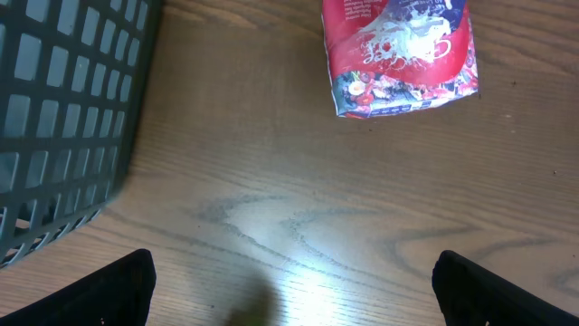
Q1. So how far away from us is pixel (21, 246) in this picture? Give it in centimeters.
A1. 21.2cm

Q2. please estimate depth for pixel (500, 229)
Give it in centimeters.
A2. 32.8cm

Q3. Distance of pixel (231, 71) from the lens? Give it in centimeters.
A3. 33.5cm

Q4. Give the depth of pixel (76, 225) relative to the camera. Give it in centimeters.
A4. 27.6cm

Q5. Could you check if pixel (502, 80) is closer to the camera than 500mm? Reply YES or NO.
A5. YES

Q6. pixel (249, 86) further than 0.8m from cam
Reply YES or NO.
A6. NO

